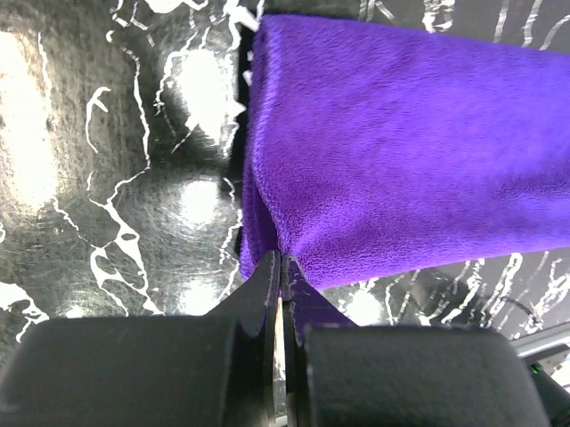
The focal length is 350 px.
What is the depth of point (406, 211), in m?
0.200
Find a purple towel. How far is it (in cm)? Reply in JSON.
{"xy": [408, 149], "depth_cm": 20.0}
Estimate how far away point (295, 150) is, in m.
0.171
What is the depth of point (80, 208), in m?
0.157
